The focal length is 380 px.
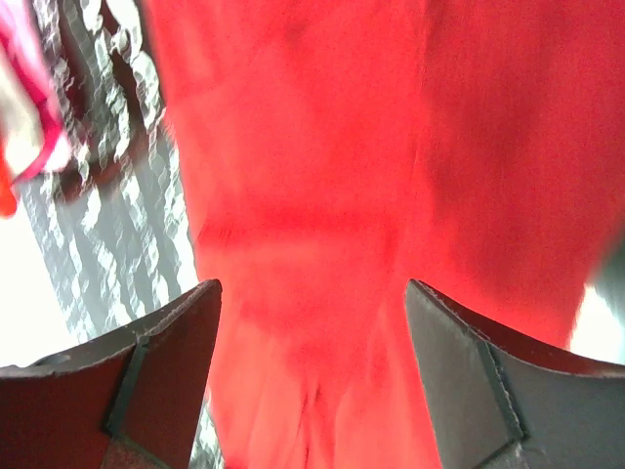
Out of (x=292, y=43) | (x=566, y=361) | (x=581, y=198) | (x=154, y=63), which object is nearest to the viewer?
(x=566, y=361)

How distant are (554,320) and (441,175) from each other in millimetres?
74

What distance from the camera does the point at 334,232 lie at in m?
0.203

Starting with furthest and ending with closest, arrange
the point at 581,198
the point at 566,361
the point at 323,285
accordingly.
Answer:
the point at 323,285 → the point at 581,198 → the point at 566,361

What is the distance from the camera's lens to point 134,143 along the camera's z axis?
306 mm

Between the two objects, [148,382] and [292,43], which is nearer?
[148,382]

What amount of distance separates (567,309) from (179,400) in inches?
5.68

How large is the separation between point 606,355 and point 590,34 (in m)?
0.115

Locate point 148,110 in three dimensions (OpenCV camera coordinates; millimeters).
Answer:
(-123, -94, 280)

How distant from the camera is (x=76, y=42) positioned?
31.1 centimetres

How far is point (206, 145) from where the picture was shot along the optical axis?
251 mm

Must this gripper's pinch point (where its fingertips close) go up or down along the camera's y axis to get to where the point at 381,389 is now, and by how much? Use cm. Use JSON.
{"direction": "down", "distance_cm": 6.4}

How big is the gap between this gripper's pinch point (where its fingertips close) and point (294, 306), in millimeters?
88

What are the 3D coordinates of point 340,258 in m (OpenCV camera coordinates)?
(0.013, 0.010, 0.204)

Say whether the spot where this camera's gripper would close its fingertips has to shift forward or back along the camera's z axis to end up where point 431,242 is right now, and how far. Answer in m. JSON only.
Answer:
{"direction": "forward", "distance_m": 0.023}

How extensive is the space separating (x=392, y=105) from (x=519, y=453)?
13.4cm

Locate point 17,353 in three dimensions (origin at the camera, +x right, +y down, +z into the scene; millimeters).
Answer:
(-485, 186, 613)

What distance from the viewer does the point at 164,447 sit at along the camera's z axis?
0.094 m

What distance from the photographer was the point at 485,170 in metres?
0.148

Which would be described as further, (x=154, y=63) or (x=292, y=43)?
(x=154, y=63)

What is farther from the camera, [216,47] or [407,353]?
[216,47]

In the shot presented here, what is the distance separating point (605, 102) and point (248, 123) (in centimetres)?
16.7

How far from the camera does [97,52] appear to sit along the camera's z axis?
297mm

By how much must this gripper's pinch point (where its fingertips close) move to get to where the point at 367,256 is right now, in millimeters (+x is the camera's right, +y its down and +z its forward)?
(28, -10, 45)

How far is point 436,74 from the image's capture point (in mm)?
148

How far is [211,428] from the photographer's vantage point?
0.396m

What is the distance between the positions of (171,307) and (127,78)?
243 millimetres
